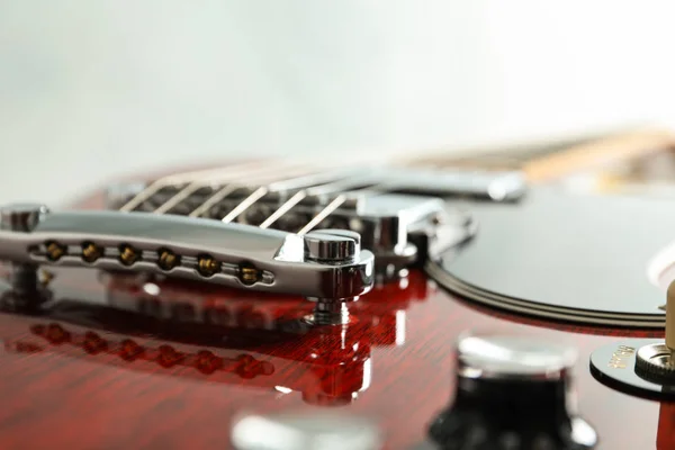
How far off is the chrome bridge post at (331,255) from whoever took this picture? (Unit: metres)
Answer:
0.268 m
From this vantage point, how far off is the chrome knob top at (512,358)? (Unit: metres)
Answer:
0.206 m
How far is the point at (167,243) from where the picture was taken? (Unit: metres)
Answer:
0.281 m
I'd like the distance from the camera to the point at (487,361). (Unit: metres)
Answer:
0.205 m
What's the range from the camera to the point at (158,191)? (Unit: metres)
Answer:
0.356 m
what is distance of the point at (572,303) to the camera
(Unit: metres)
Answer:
0.285 m
